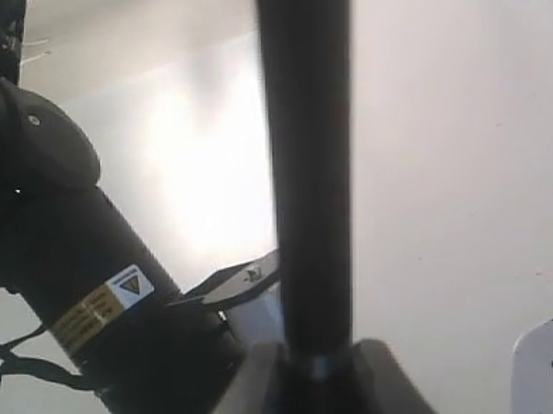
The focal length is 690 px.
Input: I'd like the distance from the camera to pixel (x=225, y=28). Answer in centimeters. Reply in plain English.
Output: The distance between the lens and pixel (x=225, y=28) is 118.1 centimeters.
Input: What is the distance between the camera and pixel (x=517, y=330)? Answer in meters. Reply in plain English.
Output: The camera sees pixel (x=517, y=330) at a depth of 0.425 meters.
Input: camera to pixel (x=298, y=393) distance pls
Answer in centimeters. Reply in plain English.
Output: Measured from the camera, pixel (x=298, y=393) is 10.1 centimeters away.
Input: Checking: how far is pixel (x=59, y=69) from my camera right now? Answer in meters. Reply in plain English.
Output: Looking through the camera, pixel (x=59, y=69) is about 1.242 meters away.
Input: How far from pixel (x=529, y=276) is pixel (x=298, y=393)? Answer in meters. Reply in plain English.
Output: The straight-line distance between pixel (x=298, y=393) and pixel (x=529, y=276) is 0.398 meters.
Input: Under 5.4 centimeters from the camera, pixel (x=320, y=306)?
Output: no
